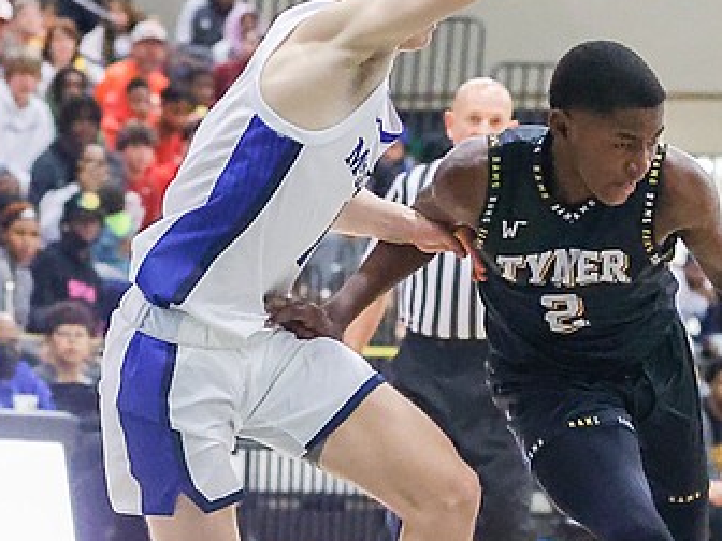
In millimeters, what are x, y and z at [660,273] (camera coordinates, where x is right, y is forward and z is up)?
(689, 6174, -7)

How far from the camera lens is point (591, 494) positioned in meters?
5.79

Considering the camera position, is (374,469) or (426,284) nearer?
(374,469)

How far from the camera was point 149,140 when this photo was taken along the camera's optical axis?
635 inches

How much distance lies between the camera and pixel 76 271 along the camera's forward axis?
46.7 feet

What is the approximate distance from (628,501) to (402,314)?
3.39m

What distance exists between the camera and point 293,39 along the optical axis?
5.38m

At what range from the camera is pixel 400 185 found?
880 cm

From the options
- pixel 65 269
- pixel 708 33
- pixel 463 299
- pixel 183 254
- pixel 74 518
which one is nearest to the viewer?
pixel 183 254

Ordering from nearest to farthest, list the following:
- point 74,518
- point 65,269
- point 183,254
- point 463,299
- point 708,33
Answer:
point 183,254
point 463,299
point 74,518
point 65,269
point 708,33

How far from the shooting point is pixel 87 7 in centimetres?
1845

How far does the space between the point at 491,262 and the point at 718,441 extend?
974 cm

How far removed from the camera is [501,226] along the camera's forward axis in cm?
597

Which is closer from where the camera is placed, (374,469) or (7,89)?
(374,469)

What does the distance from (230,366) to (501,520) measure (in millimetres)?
3866

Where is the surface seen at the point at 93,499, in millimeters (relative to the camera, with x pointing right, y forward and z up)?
(-1238, 12600, -1062)

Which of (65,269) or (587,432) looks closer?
(587,432)

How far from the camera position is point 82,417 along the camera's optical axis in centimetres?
1288

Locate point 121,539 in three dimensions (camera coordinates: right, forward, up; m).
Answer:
(-1.16, 13.19, -1.31)

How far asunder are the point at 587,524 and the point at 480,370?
10.8ft

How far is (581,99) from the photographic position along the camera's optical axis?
5656 mm

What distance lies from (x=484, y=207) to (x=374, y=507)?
10.7m

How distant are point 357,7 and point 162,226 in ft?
2.13
